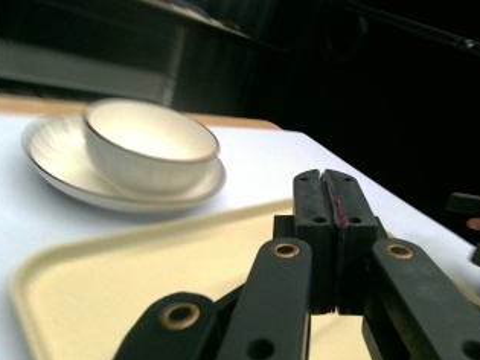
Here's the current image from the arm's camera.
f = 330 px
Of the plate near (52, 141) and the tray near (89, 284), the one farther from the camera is the plate.
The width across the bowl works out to 11.3 cm.
